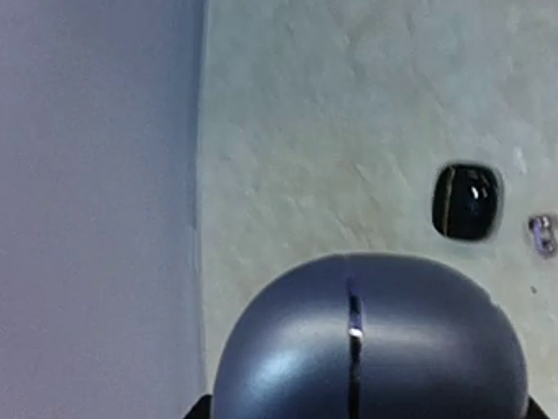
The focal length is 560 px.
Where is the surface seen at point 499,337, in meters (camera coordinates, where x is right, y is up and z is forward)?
(0.030, -0.019, 0.072)

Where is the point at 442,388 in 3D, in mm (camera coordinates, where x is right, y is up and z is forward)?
(20, -24, 68)

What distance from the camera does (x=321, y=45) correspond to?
0.461 meters

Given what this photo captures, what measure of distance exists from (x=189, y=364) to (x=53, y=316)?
0.173 m

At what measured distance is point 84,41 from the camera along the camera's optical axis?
49.7 cm

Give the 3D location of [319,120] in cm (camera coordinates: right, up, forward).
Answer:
(3.4, 7.5, 46.5)

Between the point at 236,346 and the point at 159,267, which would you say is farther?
the point at 159,267

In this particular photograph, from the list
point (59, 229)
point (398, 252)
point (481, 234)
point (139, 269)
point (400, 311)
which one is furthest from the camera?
point (139, 269)

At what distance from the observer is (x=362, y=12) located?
429 mm

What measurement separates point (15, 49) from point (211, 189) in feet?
0.778

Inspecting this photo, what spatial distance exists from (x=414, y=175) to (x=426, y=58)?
0.291ft

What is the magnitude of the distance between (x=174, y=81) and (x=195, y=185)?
4.45 inches

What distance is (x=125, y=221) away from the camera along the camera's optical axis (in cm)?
54.6

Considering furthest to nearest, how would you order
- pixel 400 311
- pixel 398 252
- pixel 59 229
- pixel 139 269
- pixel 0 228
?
pixel 139 269 → pixel 59 229 → pixel 0 228 → pixel 398 252 → pixel 400 311

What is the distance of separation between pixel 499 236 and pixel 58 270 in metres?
0.384

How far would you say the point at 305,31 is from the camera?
473 mm

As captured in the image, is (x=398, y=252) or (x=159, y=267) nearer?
(x=398, y=252)

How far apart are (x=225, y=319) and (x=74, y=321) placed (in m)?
0.151

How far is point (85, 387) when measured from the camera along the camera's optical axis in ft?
1.699

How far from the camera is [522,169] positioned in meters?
0.345

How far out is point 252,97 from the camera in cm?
52.1

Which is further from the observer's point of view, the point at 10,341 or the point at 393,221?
the point at 10,341

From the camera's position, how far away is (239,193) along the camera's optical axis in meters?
0.538
